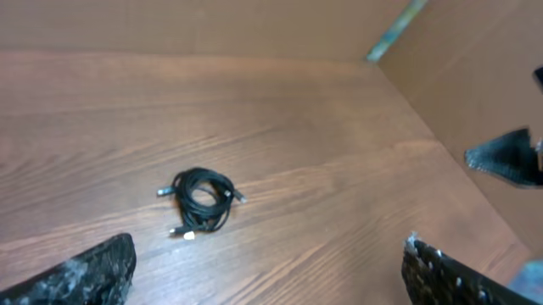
How far from the camera would you say the point at (352, 16) is? Reply in plain English.

It's 83.4 cm away.

How far into the scene is the point at (142, 213), counting from the camera? Reply in plain English.

The depth is 43.1 cm.

How far back from the lens is the point at (81, 67)? Reply in plain English.

The point at (81, 67) sits about 53.9 cm away.

From where the camera sits, does the point at (368, 250) lie nearer than the point at (518, 255)? Return a boolean.

True

What is the depth value of the point at (208, 37)? Reply in plain English.

Depth: 67.3 cm.

So how far away from us is the point at (465, 30) in this picture? Reply in plain English.

Somewhere near 82.2 cm.

I'm wondering how far the point at (208, 37) is from the point at (352, 16). Reply in plain English.

Straight line: 45.2 cm.

